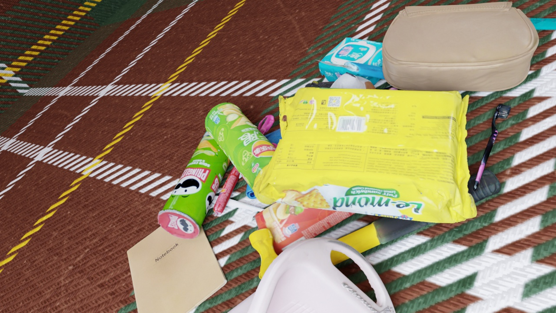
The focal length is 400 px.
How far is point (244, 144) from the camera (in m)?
0.601
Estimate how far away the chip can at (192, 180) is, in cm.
71.0
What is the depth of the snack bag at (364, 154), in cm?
47.9
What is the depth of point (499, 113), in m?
0.487
